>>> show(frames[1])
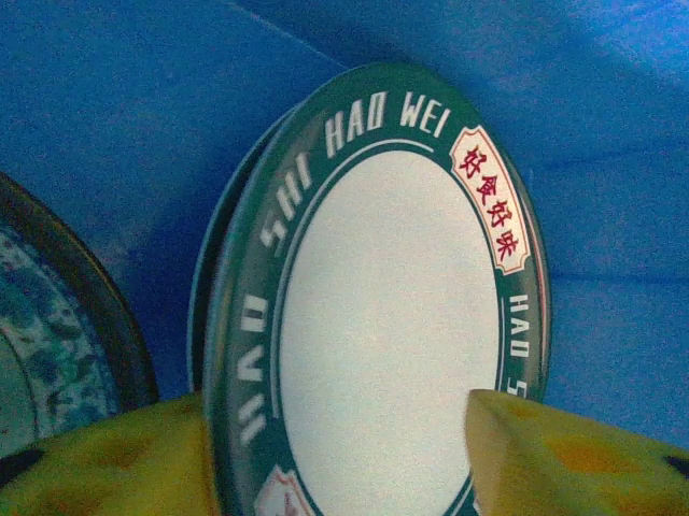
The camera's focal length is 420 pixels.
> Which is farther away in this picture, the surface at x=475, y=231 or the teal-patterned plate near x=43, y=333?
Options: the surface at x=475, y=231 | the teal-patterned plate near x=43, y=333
the surface at x=475, y=231
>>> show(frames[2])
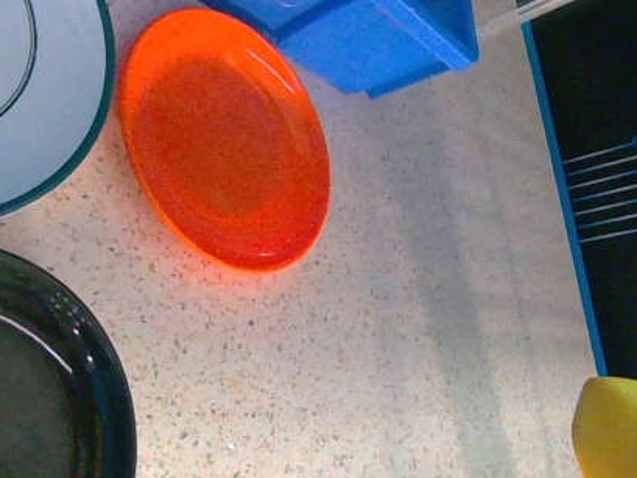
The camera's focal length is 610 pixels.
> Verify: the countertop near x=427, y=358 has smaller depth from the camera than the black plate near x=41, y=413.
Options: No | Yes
No
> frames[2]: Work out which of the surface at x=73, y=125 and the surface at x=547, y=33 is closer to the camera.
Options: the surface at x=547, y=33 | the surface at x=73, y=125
the surface at x=73, y=125
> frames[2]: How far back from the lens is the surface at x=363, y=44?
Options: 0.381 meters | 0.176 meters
0.381 meters
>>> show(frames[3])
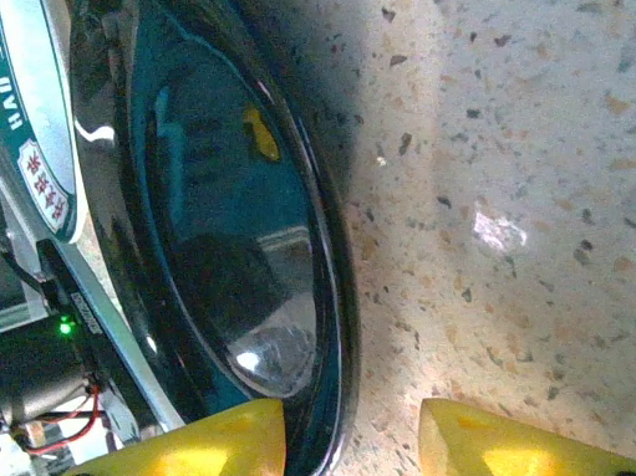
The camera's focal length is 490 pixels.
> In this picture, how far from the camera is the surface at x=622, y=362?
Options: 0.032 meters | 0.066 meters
0.066 meters
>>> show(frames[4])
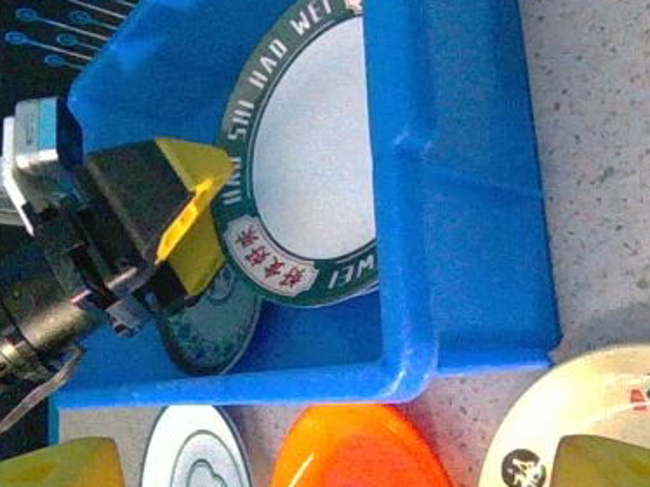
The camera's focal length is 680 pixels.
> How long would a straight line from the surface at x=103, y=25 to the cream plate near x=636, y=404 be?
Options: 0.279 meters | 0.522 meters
0.522 meters
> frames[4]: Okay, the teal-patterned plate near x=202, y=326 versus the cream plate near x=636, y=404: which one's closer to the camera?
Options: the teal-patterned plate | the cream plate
the cream plate
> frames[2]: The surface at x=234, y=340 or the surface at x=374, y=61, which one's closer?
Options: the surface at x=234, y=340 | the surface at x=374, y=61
the surface at x=234, y=340
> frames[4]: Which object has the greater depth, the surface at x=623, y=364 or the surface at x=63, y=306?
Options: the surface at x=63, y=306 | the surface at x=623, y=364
the surface at x=63, y=306
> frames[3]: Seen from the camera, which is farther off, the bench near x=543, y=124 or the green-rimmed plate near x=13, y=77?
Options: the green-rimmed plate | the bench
the green-rimmed plate
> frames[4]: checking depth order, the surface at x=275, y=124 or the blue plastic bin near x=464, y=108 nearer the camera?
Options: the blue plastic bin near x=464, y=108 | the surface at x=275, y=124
the blue plastic bin near x=464, y=108
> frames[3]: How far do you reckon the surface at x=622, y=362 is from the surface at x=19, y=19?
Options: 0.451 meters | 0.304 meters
0.304 meters
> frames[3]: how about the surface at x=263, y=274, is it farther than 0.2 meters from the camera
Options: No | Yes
No
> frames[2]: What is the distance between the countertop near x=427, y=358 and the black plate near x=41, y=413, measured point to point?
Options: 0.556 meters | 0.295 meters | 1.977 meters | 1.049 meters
0.295 meters
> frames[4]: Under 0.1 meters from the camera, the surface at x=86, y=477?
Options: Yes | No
Yes
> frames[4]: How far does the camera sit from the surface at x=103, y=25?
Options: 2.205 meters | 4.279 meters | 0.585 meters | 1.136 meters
0.585 meters
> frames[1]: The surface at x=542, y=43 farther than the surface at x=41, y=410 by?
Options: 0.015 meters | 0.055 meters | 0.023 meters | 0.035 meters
0.035 meters
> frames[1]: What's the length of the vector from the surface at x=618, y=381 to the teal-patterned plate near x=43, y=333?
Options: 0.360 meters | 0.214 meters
0.214 meters
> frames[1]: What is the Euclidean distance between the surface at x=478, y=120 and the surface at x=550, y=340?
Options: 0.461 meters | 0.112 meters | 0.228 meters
0.112 meters
